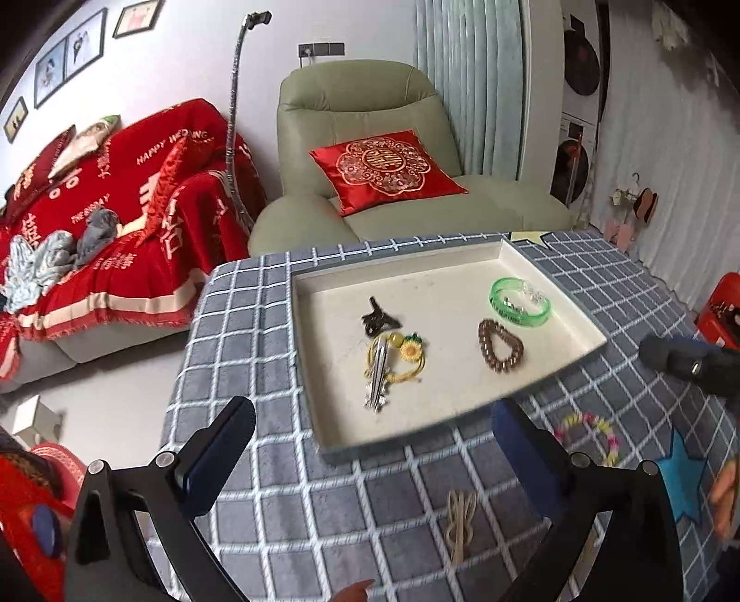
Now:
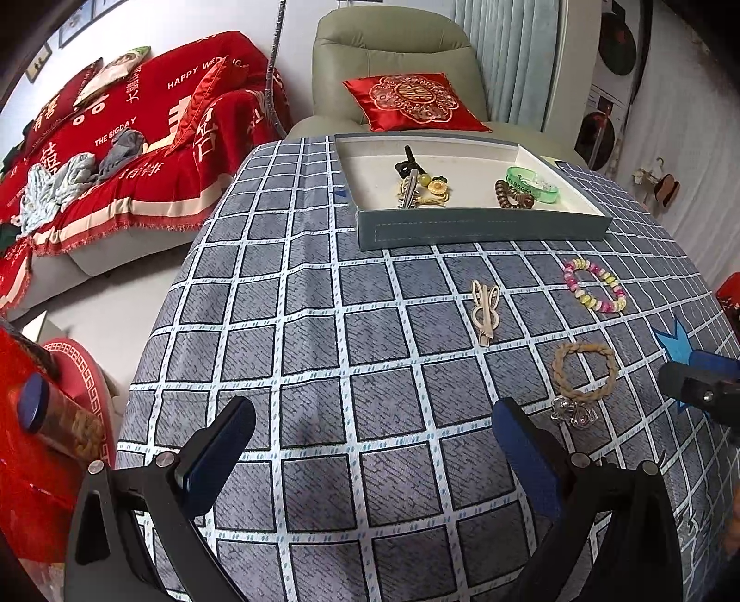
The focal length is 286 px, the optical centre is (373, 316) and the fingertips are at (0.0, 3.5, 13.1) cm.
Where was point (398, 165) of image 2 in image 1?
[364, 318]
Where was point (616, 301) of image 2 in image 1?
[608, 456]
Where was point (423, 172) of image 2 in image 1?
[394, 324]
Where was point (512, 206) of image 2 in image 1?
[499, 364]
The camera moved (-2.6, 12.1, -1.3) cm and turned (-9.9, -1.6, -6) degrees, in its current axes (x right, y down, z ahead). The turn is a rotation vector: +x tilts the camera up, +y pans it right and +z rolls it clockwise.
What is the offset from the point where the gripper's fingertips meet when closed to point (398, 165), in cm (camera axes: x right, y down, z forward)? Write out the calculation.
Same point in image 1: (364, 318)
Lens distortion: too large to triangulate
Depth ≈ 27.8 cm
Right of the camera ≈ 2.7 cm
Down from the camera ≈ -16.3 cm
From the fingertips = (right, down, depth) − fingertips = (2.7, -16.3, 27.8) − (0.0, 3.5, 13.1) = (2.7, -19.8, 14.7) cm
Between the fingers? no
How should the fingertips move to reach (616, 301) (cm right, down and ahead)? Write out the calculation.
Same point in image 1: (608, 456)
Lens distortion: too large to triangulate
Depth ≈ 17.9 cm
Right of the camera ≈ 20.9 cm
Down from the camera ≈ -1.3 cm
From the fingertips = (right, down, depth) − fingertips = (20.9, -1.3, 17.9) − (0.0, 3.5, 13.1) = (20.9, -4.8, 4.8) cm
Between the fingers? no
